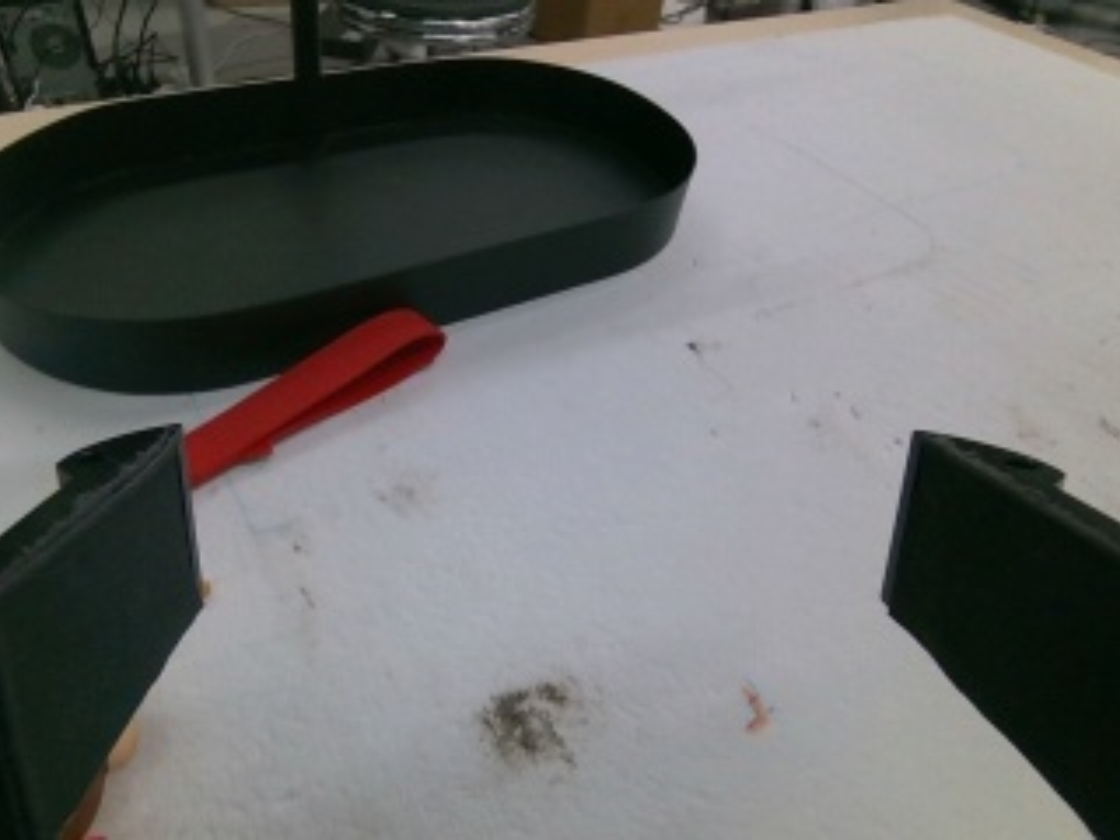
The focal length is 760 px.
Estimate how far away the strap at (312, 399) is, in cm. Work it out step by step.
Physical size ≈ 1.8 cm
Edges: (295, 368), (322, 417)
Apparent size = √((322 - 295)² + (417 - 368)²) = 56 px
Depth = focal length · physical size / apparent size = 760 · 1.8 / 56 = 24.4 cm
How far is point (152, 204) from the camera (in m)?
0.321
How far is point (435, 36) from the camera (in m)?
1.102
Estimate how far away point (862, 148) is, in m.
0.414
